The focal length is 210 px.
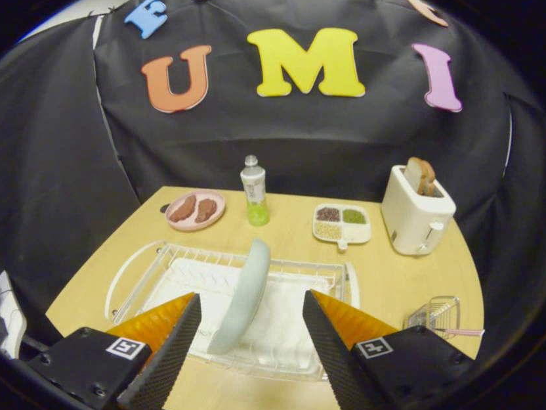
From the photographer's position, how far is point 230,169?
0.792m

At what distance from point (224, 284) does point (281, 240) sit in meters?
0.200

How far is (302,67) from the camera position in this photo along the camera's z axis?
20.51 inches

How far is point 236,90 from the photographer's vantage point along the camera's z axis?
60.3 cm

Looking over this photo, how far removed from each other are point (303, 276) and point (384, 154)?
53.5 centimetres

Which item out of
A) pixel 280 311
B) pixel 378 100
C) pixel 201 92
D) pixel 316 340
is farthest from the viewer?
pixel 201 92

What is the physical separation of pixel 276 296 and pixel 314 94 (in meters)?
0.647

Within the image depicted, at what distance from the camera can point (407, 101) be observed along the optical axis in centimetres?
49.9

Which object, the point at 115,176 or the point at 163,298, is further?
the point at 115,176

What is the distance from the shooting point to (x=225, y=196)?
2.491ft

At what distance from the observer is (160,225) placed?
0.606 m

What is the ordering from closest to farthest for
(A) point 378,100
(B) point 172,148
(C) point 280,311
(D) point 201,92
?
(C) point 280,311 < (A) point 378,100 < (D) point 201,92 < (B) point 172,148

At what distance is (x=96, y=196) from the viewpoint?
0.689 metres

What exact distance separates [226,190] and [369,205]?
1.756 feet

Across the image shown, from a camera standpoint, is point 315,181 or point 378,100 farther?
point 315,181

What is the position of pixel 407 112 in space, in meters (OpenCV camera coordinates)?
(0.452, -0.350, 0.522)

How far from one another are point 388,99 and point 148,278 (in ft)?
2.837

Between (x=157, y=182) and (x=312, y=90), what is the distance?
31.93 inches

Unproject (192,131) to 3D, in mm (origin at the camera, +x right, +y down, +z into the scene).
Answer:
(-298, -326, 717)

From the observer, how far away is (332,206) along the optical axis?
0.651 metres

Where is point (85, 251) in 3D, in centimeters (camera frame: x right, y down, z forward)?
(-81.4, 22.8, 62.5)

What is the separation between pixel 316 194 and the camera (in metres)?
0.783

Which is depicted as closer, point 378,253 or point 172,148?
point 378,253
